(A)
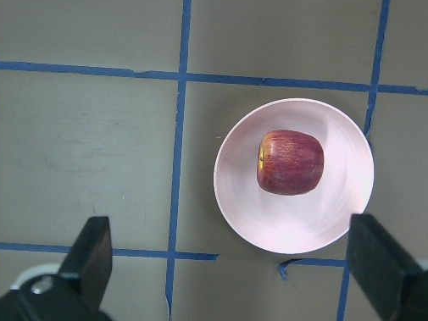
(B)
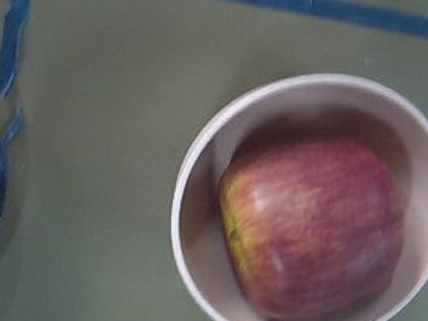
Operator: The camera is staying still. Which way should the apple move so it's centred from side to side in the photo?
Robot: left
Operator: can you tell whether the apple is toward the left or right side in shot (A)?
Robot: right
